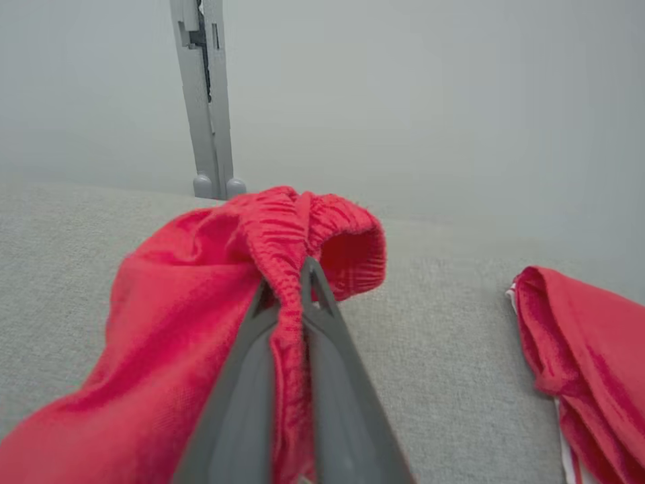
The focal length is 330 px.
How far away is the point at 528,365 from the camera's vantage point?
237 millimetres

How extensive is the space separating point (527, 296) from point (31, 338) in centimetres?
34.5

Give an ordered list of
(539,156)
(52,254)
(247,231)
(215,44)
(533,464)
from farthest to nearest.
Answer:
(539,156)
(215,44)
(52,254)
(533,464)
(247,231)

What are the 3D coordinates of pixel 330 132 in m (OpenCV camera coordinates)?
(0.014, -0.188, 0.575)

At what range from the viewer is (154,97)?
552 millimetres

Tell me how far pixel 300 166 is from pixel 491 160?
0.323 meters

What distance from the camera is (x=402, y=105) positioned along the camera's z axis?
54.3cm

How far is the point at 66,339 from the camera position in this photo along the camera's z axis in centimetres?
19.5

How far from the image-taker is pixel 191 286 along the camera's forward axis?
10.0 centimetres

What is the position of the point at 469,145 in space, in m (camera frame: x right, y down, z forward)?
(0.241, -0.159, 0.578)

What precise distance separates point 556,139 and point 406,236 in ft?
1.296

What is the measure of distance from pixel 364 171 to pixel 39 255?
503 millimetres

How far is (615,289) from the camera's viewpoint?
0.319 meters

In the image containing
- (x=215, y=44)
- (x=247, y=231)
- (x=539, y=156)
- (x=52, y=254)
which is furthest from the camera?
(x=539, y=156)

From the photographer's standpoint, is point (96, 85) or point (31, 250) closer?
point (31, 250)

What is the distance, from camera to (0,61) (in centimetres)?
51.9

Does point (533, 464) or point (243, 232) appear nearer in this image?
point (243, 232)

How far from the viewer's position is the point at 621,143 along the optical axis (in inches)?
22.19

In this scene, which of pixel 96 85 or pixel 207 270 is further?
pixel 96 85

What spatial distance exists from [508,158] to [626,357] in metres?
0.446

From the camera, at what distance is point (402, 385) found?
0.211 metres

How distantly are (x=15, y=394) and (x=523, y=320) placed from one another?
327 millimetres

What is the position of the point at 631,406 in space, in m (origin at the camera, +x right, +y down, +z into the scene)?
(0.163, 0.087, 0.188)
